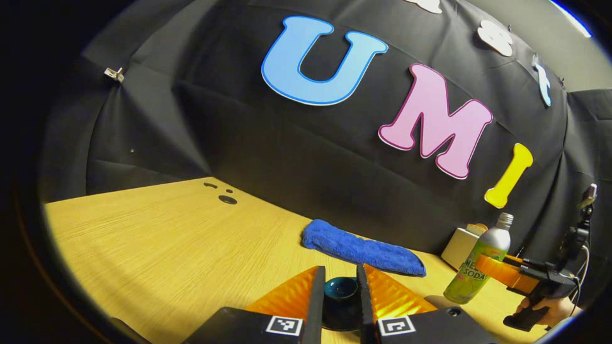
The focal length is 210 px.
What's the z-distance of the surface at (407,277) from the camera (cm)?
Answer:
36.0
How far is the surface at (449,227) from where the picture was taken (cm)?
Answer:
54.3
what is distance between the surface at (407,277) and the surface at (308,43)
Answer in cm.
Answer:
76.5
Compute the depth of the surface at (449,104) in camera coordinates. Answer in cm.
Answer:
48.3
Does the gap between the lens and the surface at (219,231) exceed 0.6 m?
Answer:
No.
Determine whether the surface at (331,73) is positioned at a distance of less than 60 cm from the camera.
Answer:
Yes.
